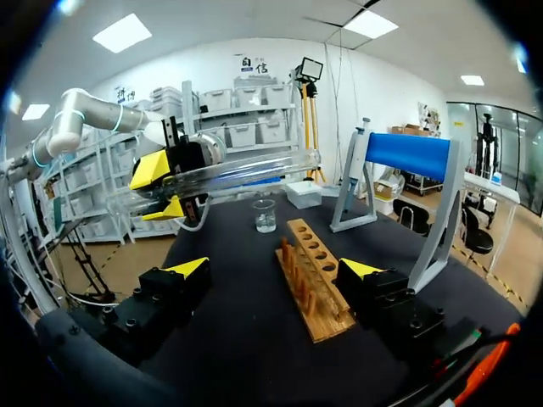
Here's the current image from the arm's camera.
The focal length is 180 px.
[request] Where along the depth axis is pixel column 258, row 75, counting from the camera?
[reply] Roughly 202.4 centimetres.
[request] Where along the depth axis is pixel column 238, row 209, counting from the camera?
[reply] Roughly 71.6 centimetres.
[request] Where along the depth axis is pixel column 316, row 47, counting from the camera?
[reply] Roughly 201.3 centimetres.
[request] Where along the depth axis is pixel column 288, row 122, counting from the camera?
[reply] Roughly 212.2 centimetres.
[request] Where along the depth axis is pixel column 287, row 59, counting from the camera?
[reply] Roughly 202.7 centimetres.
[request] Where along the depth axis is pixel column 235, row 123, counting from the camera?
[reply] Roughly 206.3 centimetres.
